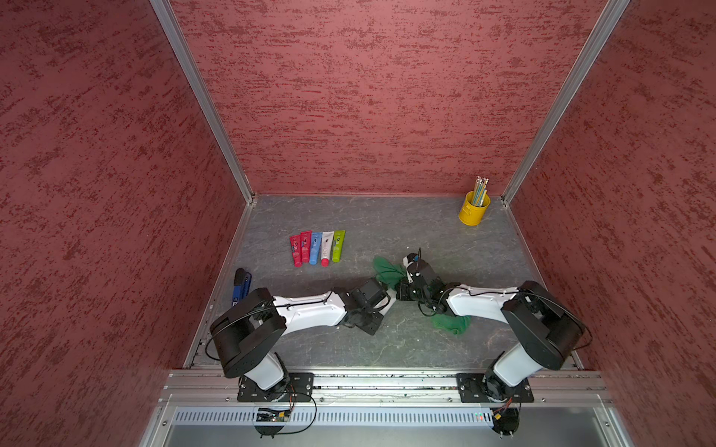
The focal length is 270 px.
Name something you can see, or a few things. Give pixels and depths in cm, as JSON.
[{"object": "blue tube", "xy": [316, 240], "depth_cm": 106.1}, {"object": "blue stapler", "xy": [242, 280], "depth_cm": 93.3}, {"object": "bundle of pencils", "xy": [477, 198], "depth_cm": 108.1}, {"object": "white tube red cap", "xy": [327, 237], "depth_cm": 107.5}, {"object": "yellow cup", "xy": [471, 214], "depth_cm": 107.1}, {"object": "dark red tube", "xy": [296, 245], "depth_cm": 104.7}]
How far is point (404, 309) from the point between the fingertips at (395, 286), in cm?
8.0
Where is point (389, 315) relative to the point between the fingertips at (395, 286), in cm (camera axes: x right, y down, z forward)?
-2.4, 8.4, -4.5
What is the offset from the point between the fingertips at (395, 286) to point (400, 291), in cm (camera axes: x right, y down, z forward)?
0.3, -1.0, -10.9
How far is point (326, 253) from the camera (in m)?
1.011
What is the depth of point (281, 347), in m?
0.829
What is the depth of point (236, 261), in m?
1.020
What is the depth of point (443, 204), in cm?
121.4
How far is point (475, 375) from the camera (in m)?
0.771
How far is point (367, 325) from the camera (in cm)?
76.8
